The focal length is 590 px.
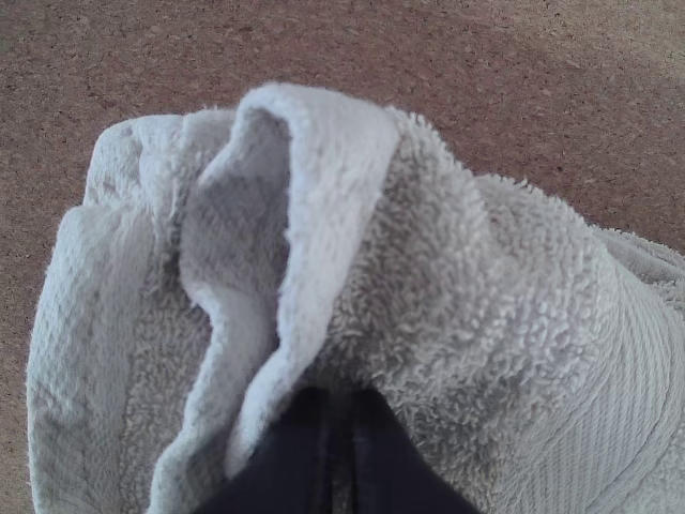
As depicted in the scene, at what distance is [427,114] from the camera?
127 mm

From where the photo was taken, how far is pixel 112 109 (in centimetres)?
11.6

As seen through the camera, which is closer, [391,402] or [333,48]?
[391,402]

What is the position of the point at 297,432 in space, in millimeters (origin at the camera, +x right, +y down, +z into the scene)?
(-7, 21, 74)

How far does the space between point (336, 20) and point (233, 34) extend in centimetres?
2.3

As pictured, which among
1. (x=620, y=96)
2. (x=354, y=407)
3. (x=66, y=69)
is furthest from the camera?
(x=620, y=96)

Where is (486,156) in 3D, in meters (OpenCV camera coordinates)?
(0.031, -0.026, 0.131)

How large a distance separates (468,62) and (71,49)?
0.092 meters

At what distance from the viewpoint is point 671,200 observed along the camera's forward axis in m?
0.142

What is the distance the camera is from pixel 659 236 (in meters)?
0.143

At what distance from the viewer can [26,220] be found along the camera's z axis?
0.117m

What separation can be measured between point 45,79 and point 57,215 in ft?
0.106

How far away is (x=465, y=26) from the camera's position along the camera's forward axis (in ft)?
0.408

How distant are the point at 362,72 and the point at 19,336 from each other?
10.2cm

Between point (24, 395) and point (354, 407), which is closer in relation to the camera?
point (354, 407)

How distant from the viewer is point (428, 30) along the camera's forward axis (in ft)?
0.405

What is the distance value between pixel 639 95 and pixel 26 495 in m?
0.202

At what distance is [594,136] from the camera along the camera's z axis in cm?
13.4

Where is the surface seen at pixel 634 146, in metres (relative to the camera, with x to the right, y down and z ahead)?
(0.075, -0.033, 0.137)

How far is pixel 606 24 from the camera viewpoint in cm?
12.9

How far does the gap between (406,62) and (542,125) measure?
36mm

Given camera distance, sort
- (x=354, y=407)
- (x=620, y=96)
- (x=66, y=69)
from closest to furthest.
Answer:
(x=354, y=407) < (x=66, y=69) < (x=620, y=96)

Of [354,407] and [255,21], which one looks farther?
[255,21]
